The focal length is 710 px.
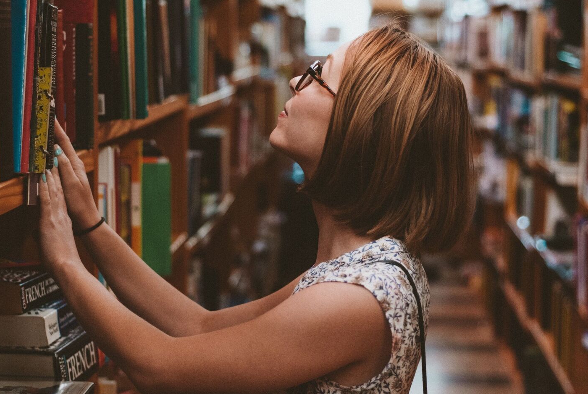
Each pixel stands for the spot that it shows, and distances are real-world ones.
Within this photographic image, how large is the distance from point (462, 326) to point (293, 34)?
331 centimetres

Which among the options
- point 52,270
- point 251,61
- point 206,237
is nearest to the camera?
point 52,270

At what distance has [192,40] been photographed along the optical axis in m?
2.20

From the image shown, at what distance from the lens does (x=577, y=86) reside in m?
2.68

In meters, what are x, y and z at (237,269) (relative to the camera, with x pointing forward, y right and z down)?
(3.60, -0.29, 0.37)

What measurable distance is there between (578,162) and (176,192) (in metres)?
1.64

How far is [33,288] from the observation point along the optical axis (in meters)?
1.02

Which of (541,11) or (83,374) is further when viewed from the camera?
(541,11)

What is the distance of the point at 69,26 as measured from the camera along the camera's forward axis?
1.09 metres

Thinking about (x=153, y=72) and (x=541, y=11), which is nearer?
(x=153, y=72)

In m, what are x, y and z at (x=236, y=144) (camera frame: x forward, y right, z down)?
(3.45, -0.28, -0.26)

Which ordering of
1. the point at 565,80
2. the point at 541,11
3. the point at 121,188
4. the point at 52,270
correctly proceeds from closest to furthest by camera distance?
the point at 52,270 < the point at 121,188 < the point at 565,80 < the point at 541,11

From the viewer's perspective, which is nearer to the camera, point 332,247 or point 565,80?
point 332,247

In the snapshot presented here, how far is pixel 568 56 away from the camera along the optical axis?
116 inches

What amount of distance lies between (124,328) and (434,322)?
3.99 m

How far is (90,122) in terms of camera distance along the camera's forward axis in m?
1.14

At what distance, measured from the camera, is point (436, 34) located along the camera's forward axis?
776cm

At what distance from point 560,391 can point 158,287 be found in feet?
7.41

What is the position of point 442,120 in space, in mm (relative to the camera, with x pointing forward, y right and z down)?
(1088, 230, -118)

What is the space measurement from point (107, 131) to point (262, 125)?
3.41 m

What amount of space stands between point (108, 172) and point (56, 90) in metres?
0.39

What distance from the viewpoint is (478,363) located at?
410 cm

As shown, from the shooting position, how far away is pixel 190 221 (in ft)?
7.20
